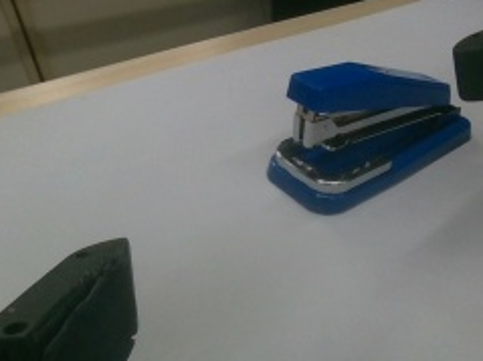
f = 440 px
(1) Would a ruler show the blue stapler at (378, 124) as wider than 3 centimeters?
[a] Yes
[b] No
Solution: [a] Yes
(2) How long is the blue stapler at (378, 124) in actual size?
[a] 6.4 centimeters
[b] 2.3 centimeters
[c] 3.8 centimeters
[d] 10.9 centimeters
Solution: [d] 10.9 centimeters
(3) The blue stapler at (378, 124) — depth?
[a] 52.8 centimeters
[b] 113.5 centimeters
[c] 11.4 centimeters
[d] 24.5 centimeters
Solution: [d] 24.5 centimeters
